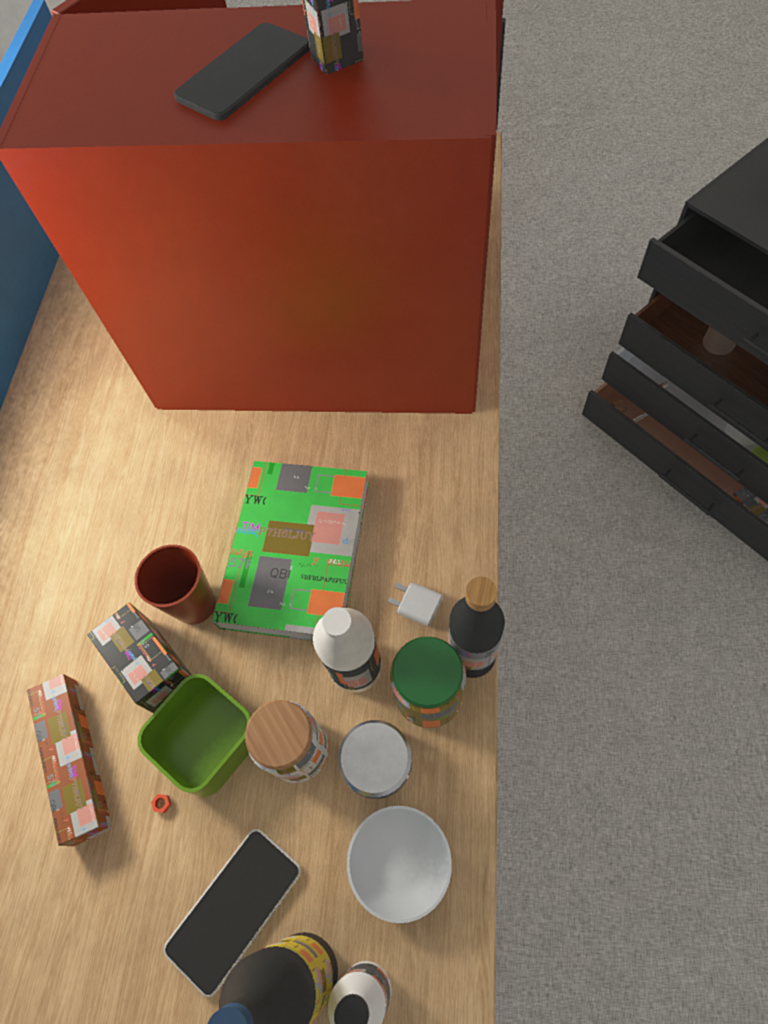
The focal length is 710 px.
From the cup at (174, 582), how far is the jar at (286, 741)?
11.6 in.
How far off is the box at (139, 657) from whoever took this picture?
33.2 in.
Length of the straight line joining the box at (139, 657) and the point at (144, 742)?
3.9 in.
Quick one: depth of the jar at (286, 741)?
29.3 in.
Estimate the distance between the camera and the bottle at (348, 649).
29.7 in.
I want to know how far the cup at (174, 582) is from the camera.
36.7 in.
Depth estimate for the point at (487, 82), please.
27.1 in.
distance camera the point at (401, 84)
27.5 in.
